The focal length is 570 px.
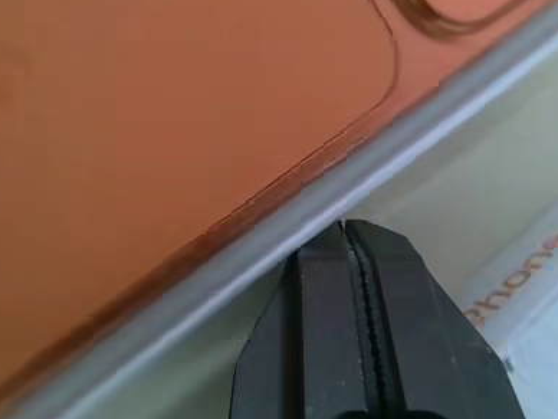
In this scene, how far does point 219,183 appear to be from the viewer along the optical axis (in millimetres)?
80

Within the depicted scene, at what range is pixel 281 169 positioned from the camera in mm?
81

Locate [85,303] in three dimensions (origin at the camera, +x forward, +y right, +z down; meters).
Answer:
(0.077, -0.026, 0.013)

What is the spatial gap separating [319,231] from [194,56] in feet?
0.098

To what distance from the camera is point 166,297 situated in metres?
0.079

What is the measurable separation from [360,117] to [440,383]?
0.131 feet

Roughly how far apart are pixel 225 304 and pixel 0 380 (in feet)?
0.102

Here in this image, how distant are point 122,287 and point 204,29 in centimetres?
3.7

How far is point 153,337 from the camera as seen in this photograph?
7.8 centimetres

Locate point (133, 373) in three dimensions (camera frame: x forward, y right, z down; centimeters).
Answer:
(7.9, -2.0, 2.3)

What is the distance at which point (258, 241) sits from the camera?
0.264ft

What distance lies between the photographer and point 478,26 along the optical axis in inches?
3.49

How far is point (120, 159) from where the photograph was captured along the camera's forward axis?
0.077 m

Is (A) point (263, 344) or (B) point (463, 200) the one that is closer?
(A) point (263, 344)

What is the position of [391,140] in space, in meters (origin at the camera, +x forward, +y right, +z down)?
(0.084, 0.017, -0.010)

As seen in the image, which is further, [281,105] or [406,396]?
[281,105]

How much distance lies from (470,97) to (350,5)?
2.4 centimetres

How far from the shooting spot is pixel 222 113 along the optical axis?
79 mm

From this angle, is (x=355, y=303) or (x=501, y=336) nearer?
(x=355, y=303)

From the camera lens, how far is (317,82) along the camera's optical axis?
82mm

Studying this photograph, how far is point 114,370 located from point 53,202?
24 mm
